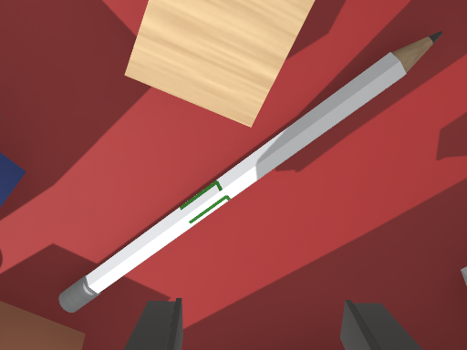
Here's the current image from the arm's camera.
Operator: In the approach direction, what's the distance between the fingertips and the cube located at (218, 46)?
Robot: 0.5 centimeters.
Operator: How far forward along the gripper's axis does the pencil sit relative to the gripper's fingertips?
Robot: 3.3 centimeters.
Operator: Going by the picture from the wrist, should the gripper shift up or shift down to point at the cube located at (218, 46)?
Robot: Up.
Operator: Is the spot at pixel (120, 105) beyond where the jaws end up after a 2 centimeters advance along their pointing direction? (yes/no)
Robot: Yes.
